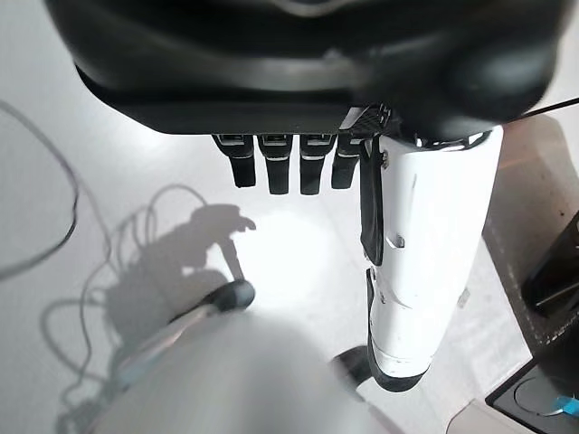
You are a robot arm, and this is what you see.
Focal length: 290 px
Prompt: Depth to point (77,159), please. I need it in meters.
Response: ~0.41 m

Prompt: How far off is point (138,287) from whoever took this picture, in meters?
Response: ~0.42 m

Prompt: Estimate the camera's range to point (142,195). I need it in meters.
Response: ~0.43 m

